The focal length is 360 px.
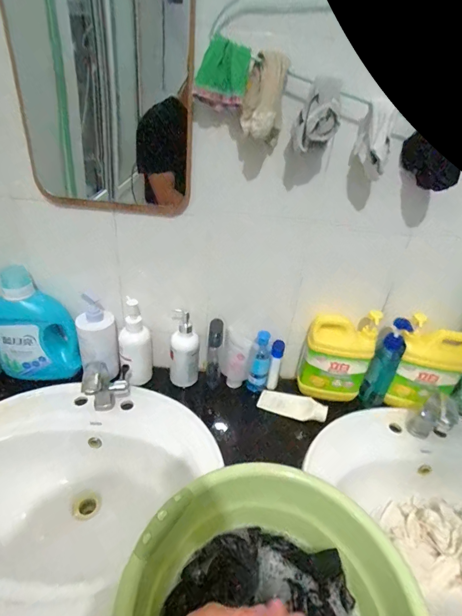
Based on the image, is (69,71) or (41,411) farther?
(69,71)

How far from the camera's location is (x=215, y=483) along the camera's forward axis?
51.8cm

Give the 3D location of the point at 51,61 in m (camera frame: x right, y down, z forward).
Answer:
(-0.485, -0.664, 0.960)

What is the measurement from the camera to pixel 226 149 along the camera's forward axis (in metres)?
0.619

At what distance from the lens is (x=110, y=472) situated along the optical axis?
75.6 cm

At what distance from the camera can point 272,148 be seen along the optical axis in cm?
61.2

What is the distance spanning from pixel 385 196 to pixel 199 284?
428 millimetres

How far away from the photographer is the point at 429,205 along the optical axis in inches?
26.18

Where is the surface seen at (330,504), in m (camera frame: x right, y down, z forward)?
(0.146, 0.287, 0.520)

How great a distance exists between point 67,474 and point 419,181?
887mm

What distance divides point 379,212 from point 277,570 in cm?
63.1

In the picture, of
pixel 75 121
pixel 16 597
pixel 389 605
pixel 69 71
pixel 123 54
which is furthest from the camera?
pixel 123 54

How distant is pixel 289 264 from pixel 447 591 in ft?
2.208

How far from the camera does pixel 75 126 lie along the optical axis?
1.256 meters

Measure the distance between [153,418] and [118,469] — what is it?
12.4 centimetres

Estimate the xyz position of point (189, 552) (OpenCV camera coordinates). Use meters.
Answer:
(-0.060, 0.358, 0.522)

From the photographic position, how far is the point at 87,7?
1.248 metres

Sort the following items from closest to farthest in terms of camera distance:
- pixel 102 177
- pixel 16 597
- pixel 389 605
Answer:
pixel 389 605, pixel 16 597, pixel 102 177

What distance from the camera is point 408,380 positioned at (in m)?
0.796

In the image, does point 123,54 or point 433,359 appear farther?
point 123,54

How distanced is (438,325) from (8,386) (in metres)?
0.999

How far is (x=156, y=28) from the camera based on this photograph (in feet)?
6.118

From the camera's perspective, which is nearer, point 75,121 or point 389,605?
point 389,605
